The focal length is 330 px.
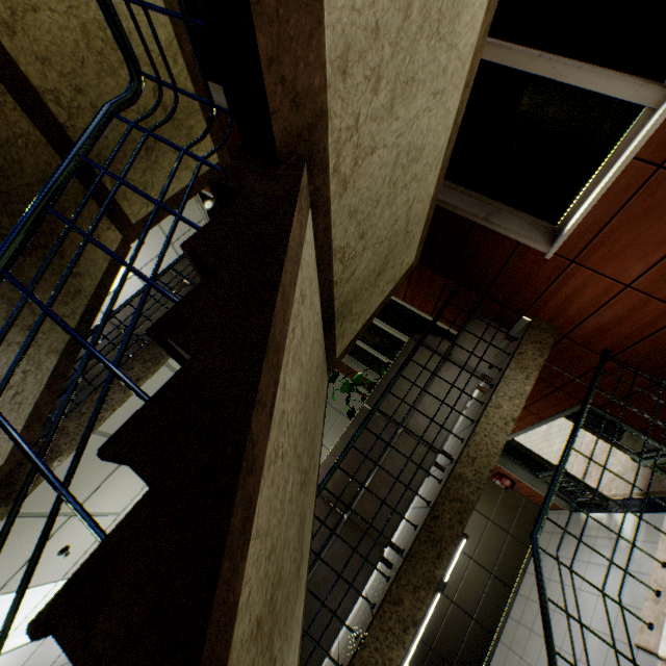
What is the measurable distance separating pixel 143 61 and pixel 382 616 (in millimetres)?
6010

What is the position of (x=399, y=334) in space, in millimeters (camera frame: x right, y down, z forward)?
(1297, 31, 6535)

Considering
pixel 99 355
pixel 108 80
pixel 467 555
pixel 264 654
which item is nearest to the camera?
pixel 99 355

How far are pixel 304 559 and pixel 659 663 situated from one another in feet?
9.45

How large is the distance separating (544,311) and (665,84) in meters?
2.19

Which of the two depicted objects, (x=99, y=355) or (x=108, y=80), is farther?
(x=108, y=80)

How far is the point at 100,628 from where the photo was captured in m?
0.67

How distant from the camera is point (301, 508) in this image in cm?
204

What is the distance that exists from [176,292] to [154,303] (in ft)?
1.02

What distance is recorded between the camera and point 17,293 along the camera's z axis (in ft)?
10.5

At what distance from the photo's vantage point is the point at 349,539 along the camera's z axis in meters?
3.24

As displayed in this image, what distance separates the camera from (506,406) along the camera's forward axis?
3.47 m

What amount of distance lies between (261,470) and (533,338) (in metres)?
3.80

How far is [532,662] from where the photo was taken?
236 inches

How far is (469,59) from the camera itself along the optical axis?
2.33m

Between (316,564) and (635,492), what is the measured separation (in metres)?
6.42

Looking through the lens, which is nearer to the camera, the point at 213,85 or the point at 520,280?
the point at 520,280

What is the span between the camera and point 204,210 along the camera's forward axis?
25.0ft

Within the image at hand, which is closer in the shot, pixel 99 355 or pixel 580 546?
pixel 99 355

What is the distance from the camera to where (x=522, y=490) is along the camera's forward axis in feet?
27.1

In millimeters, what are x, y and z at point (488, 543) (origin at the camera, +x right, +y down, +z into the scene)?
(3748, 5077, 8023)

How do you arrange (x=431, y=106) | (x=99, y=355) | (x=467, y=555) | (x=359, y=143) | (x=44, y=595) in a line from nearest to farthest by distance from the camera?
(x=99, y=355), (x=359, y=143), (x=431, y=106), (x=44, y=595), (x=467, y=555)

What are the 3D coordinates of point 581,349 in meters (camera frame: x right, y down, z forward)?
(2.92, 0.19, 3.92)
